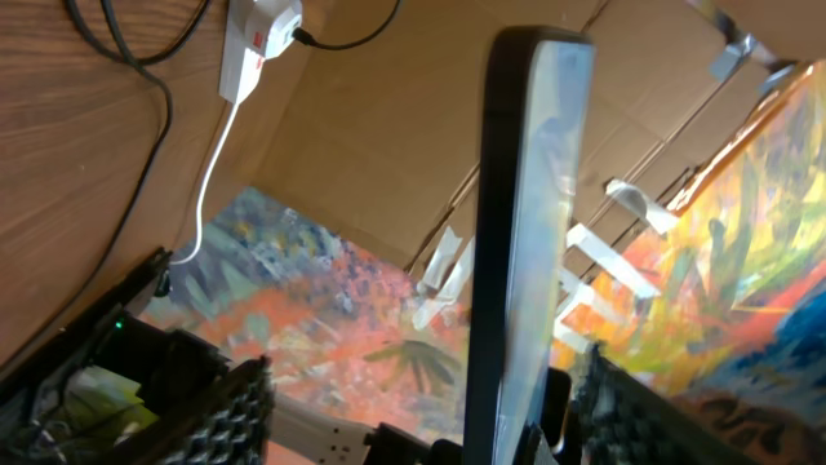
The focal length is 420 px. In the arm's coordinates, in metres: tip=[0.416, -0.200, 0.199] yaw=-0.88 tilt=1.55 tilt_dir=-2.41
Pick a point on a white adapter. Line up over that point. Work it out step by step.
White adapter: at (262, 20)
Going straight down, the gripper lands: left of the image
Offset right in the image ≈ 0.011 m
Offset up in the image ≈ -0.368 m
Image right, in the arm's axes = (cos(yaw), sin(yaw)) = (cos(-0.88), sin(-0.88)) = (0.637, -0.771)
Image up, in the arm's axes = (-sin(yaw), cos(yaw)) = (0.771, 0.637)
Move = offset right × image right + offset up × image up = 0.011 × (0.637, -0.771) + (-0.368) × (0.771, 0.637) = (-0.277, -0.243) m
Target = tip + move = (0.416, -0.200) + (-0.277, -0.243) = (0.139, -0.443) m
Length of the move = √((-0.277)² + (-0.243)²) = 0.368 m
Lined up to begin with (within 0.02 m)? 0.368 ≥ 0.02, so no
